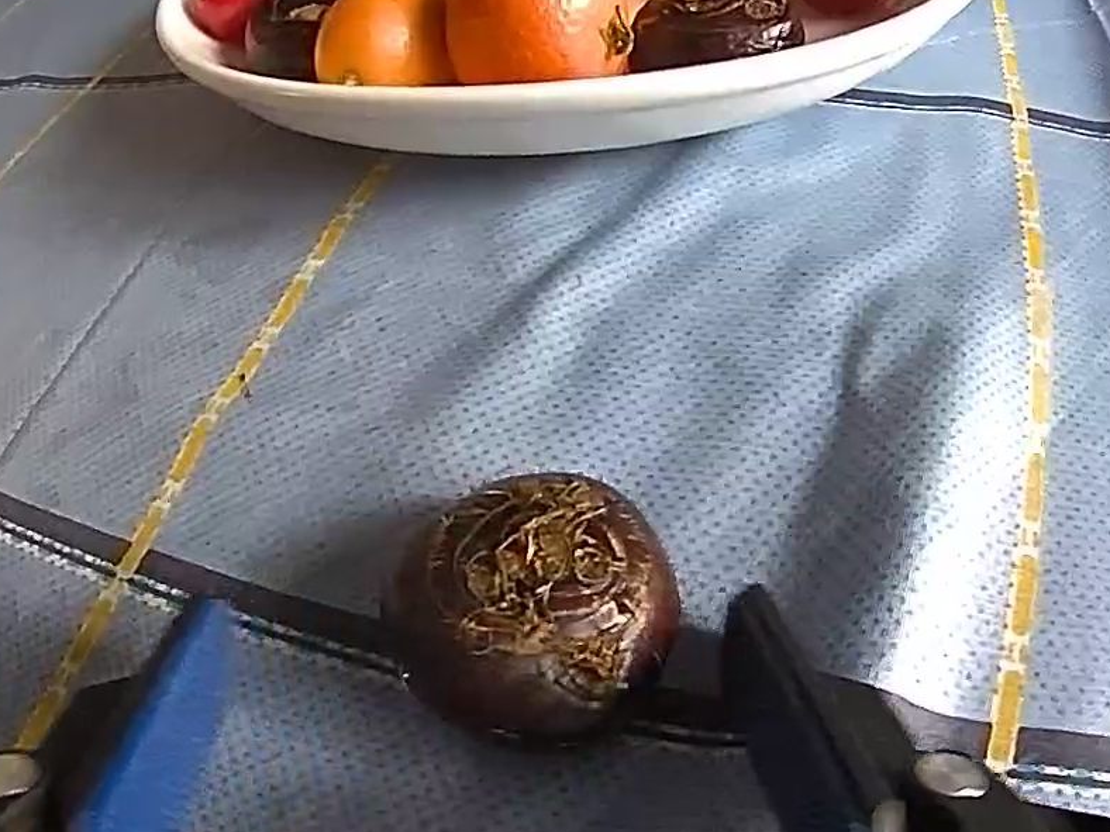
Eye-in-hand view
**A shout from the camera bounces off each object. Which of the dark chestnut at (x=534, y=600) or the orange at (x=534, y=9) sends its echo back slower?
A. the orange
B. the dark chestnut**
A

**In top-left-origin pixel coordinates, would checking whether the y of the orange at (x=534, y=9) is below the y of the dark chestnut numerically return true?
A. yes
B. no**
A

